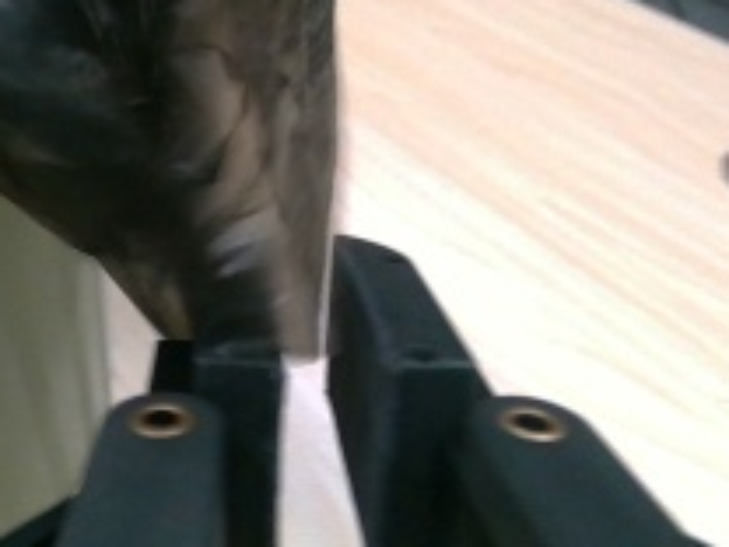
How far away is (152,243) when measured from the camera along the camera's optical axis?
79 millimetres

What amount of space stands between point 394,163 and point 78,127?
291 mm

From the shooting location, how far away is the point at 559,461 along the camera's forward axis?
0.068m

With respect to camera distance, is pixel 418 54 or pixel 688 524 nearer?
pixel 688 524

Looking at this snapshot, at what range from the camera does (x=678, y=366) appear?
30.1 centimetres

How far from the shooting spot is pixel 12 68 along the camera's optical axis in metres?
0.061

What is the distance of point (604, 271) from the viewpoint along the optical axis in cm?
32.7

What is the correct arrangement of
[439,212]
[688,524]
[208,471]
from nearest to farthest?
[208,471] → [688,524] → [439,212]

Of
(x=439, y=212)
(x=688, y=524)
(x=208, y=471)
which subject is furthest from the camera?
(x=439, y=212)

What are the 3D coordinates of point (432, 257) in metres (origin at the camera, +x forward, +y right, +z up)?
(0.319, 0.026, 0.007)

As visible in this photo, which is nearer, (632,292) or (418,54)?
(632,292)

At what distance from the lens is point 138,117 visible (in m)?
0.072

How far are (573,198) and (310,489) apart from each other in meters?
0.182

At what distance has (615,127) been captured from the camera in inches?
15.32

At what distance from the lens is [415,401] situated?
7.6 centimetres

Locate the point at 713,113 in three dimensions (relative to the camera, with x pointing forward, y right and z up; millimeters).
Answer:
(406, 167, 79)

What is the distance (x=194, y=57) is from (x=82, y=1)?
0.038 feet

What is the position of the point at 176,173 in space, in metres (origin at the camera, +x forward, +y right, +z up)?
(0.076, -0.019, 0.010)

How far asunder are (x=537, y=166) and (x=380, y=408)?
30.3 cm

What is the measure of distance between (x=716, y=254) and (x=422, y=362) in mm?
299

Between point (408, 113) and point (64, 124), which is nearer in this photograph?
point (64, 124)

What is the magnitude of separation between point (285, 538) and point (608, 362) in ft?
0.446

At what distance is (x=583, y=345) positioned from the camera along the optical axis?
0.987ft
